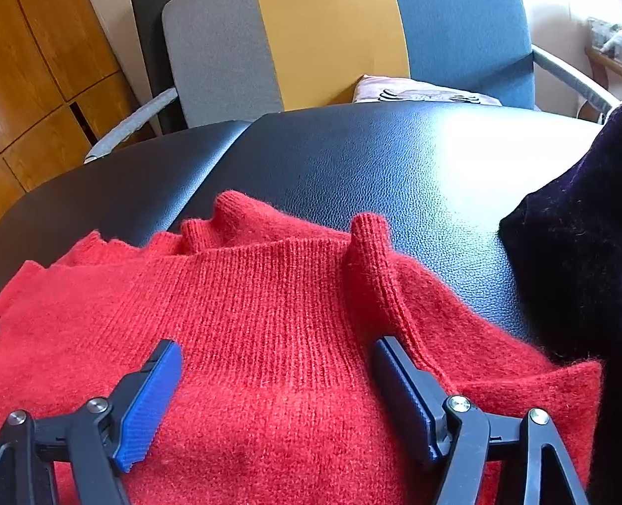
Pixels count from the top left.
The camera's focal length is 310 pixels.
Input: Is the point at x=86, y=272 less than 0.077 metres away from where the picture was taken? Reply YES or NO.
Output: NO.
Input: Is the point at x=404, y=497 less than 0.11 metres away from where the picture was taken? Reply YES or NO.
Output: YES.
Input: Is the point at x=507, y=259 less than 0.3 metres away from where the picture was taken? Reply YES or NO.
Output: YES.
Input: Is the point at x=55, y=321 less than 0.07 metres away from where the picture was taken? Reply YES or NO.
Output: NO.
